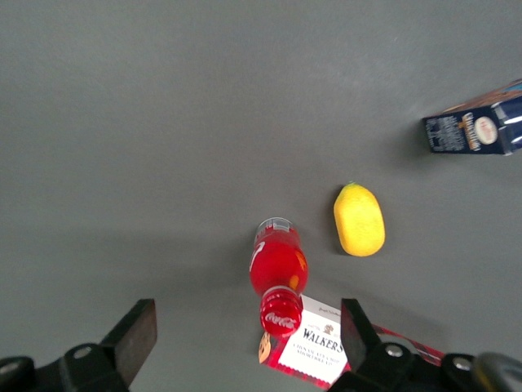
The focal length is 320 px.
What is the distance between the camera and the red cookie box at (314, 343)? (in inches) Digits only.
14.2

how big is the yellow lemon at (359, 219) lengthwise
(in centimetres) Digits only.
8.4

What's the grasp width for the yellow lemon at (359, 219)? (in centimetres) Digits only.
5.1

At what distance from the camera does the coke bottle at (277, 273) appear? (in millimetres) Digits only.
249

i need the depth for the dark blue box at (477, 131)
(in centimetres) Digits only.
27.7

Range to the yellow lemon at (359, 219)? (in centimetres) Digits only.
33.8

